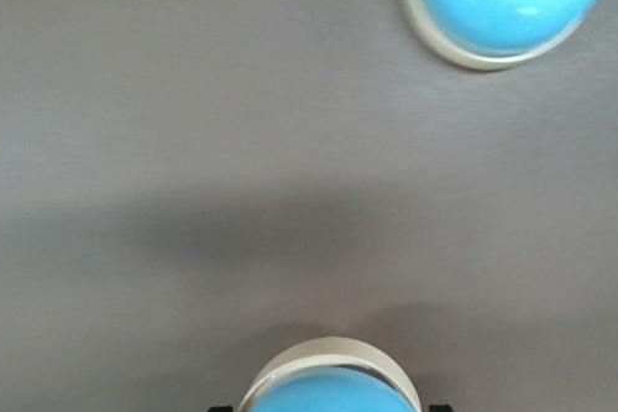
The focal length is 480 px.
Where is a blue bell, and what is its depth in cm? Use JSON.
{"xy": [488, 10], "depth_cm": 14.0}
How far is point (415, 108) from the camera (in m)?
0.174
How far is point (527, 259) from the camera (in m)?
0.185
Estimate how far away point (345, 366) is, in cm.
13.8
